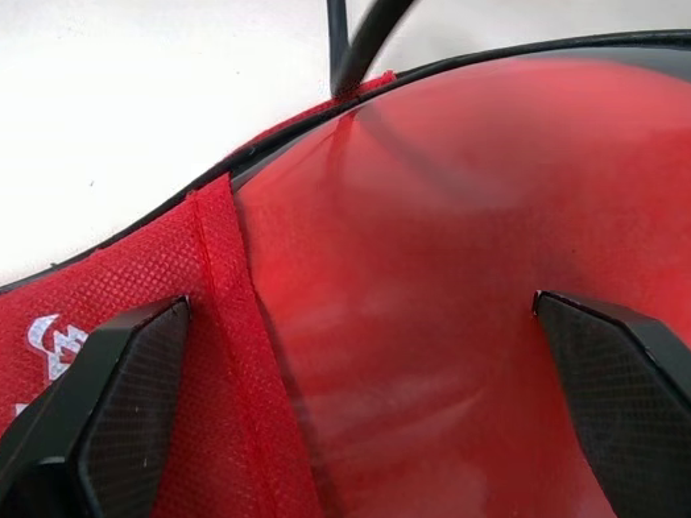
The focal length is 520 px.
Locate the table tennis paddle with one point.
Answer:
(464,310)

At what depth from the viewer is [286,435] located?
0.093 m

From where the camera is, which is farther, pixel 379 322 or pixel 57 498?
pixel 379 322

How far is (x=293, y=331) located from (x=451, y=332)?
31 millimetres

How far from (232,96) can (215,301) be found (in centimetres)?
8.5

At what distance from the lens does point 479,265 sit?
0.107 meters

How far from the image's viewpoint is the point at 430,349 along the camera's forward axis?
0.101 metres

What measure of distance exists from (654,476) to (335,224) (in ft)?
0.223

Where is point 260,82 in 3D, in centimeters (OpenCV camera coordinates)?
(-2.7, -5.6, 16.4)

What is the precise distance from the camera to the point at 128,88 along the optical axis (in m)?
0.159

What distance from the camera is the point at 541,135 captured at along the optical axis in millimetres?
118

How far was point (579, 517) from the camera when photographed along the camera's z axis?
0.092 meters

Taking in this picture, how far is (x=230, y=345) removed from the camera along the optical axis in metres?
0.099

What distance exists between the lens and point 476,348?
0.102m

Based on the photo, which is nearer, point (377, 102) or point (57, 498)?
point (57, 498)

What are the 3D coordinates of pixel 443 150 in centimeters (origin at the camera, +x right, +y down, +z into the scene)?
(2.1, -2.4, 11.6)
